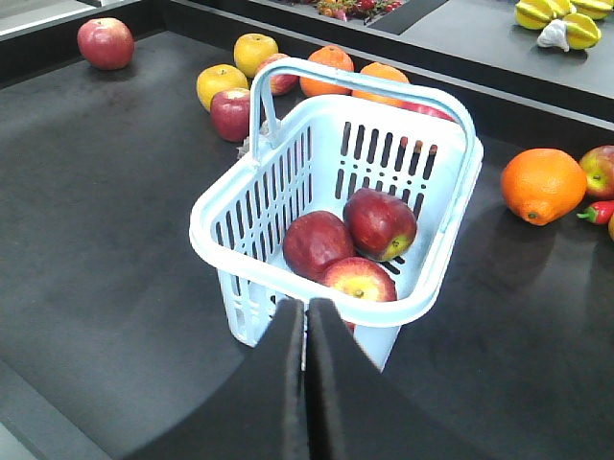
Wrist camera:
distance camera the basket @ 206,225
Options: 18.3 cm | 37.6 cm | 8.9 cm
37.6 cm
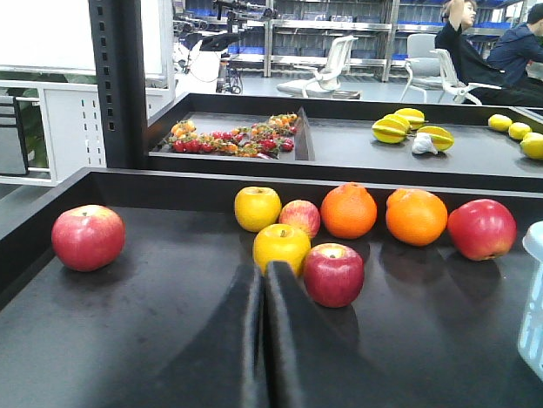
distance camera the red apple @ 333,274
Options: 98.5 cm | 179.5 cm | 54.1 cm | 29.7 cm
54.1 cm
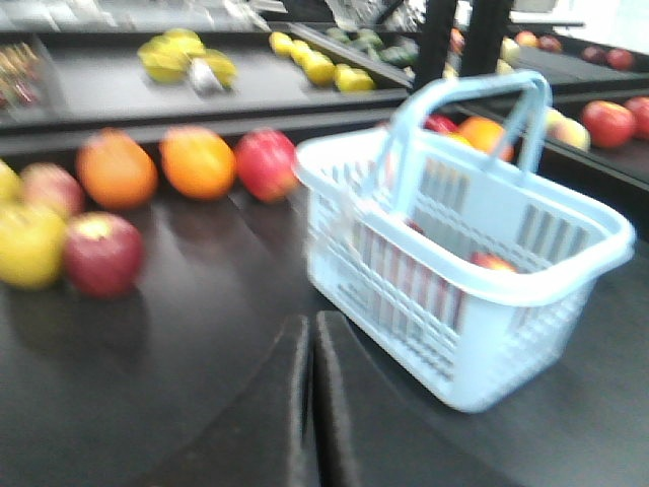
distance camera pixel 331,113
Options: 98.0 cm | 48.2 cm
98.0 cm
